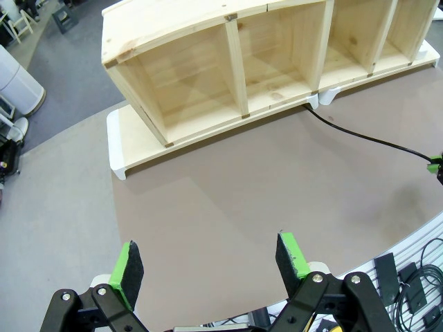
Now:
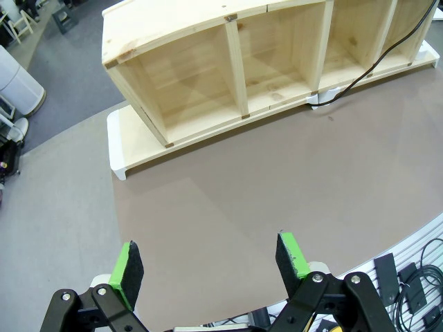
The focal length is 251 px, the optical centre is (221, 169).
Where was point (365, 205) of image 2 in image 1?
[365, 205]
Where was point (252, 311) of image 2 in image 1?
[252, 311]
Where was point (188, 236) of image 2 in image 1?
[188, 236]
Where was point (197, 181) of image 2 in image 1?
[197, 181]
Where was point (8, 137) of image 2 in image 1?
[8, 137]
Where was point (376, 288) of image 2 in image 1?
[376, 287]
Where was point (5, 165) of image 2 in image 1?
[5, 165]
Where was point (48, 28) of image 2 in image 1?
[48, 28]
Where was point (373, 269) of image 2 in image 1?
[373, 269]
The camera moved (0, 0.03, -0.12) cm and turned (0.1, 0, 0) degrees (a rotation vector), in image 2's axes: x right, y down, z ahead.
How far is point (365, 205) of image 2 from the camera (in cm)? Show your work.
Same point in image 1: (365, 205)
Lens distortion: too large to triangulate
Depth by eye ≈ 50.5 cm
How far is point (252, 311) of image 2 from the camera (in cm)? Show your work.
Same point in image 1: (252, 311)
Lens distortion: too large to triangulate
Depth by eye ≈ 46.5 cm
